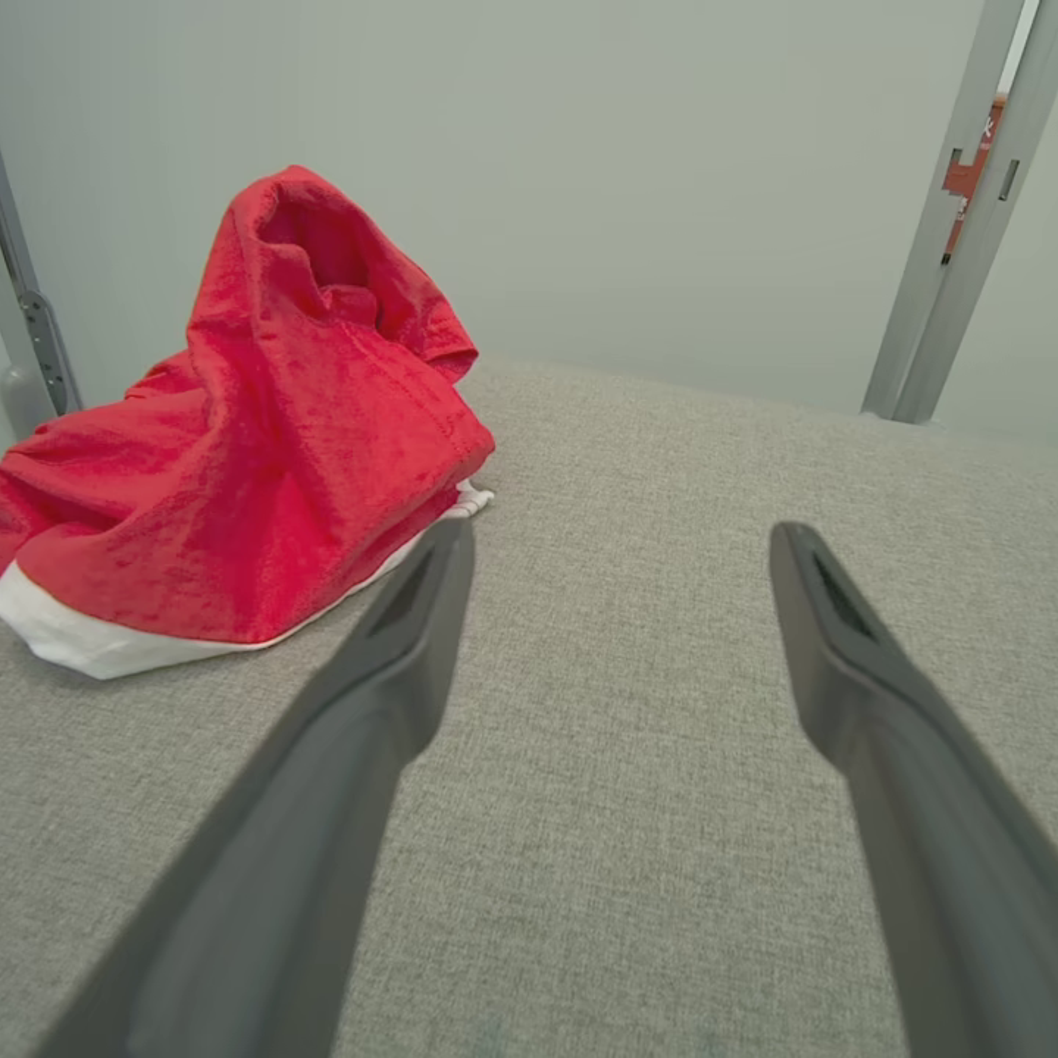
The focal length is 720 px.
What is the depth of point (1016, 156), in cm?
62.7
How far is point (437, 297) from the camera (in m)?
0.33
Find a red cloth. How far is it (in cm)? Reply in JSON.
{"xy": [197, 504], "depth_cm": 22.4}
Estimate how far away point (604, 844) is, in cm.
19.8
